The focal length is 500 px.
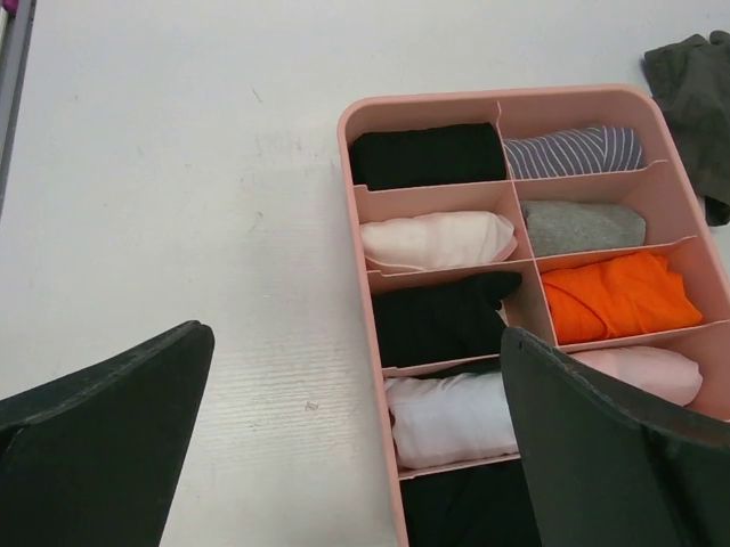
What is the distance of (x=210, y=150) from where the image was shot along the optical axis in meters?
0.410

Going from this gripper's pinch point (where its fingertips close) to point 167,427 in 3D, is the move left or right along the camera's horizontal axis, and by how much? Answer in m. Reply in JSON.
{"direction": "left", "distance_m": 0.044}

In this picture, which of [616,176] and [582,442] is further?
[616,176]

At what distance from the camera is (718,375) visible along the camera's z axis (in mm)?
310

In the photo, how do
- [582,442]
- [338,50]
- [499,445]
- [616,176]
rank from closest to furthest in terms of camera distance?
1. [582,442]
2. [499,445]
3. [616,176]
4. [338,50]

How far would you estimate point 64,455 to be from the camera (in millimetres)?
80

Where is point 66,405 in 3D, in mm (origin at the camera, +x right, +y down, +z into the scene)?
(-50, 22, 83)

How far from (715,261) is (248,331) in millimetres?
319

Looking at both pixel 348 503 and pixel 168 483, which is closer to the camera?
pixel 168 483

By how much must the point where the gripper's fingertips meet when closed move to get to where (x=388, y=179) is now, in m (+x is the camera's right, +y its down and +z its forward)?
(0.020, -0.083, 0.190)

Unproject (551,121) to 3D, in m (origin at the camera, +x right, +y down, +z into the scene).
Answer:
(0.141, -0.115, 0.371)

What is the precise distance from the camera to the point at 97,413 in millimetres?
89

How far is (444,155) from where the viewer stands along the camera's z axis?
0.348 m

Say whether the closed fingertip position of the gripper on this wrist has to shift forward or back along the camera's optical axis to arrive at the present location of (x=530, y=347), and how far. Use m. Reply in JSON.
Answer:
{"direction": "back", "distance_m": 0.029}

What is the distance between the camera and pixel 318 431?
1.118ft

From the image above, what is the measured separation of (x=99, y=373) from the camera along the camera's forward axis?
0.328 feet

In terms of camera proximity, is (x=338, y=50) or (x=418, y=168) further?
(x=338, y=50)

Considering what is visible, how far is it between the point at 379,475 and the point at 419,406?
0.076m

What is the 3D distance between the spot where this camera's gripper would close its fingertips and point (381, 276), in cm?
16.5

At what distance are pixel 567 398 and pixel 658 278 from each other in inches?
10.83

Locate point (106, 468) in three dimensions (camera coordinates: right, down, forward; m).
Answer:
(-0.049, 0.037, 0.092)

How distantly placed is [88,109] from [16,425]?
420mm

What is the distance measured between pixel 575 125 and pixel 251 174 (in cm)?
25.8

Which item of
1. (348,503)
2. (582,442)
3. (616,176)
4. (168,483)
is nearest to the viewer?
(582,442)

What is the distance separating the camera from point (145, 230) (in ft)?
1.254

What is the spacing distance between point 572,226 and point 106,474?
34.0cm

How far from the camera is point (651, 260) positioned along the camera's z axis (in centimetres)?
33.0
